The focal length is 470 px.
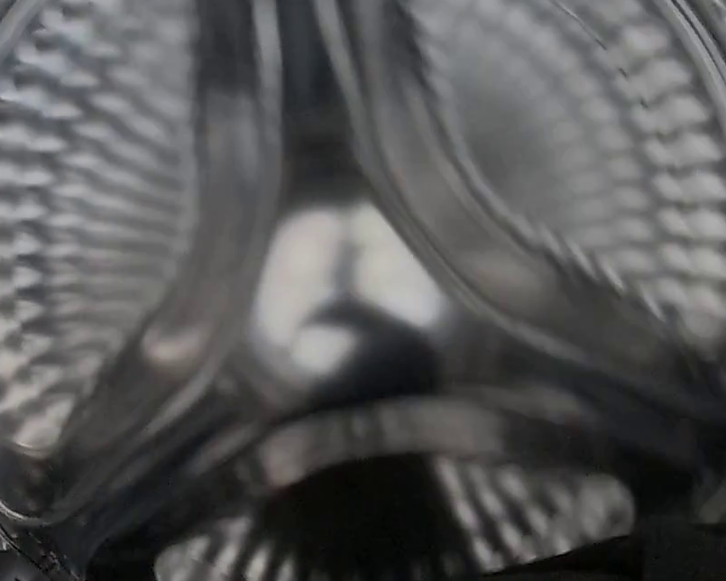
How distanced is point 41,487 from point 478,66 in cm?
26.6

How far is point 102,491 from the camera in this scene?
0.585 feet

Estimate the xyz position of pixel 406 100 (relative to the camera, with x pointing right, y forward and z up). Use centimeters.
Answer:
(1.6, 16.7, 6.8)

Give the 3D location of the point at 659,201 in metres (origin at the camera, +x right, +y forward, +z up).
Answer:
(0.129, 0.191, 0.042)

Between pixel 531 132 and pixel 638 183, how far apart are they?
5.4cm

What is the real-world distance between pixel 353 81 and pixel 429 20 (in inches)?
1.67

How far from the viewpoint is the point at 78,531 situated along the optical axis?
181 millimetres

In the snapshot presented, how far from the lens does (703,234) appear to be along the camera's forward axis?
7.48 inches

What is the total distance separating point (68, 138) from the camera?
0.598 ft

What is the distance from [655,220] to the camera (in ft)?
0.63

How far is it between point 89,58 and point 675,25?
0.26 m

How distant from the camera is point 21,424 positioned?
0.19m

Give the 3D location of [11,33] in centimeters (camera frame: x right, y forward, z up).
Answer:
(-15.6, 17.3, 12.4)

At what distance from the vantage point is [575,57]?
0.608 ft

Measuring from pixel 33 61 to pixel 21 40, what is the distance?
0.01 m

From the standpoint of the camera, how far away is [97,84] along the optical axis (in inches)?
7.05

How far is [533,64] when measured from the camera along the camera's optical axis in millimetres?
183

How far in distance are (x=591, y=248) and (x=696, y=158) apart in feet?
0.23
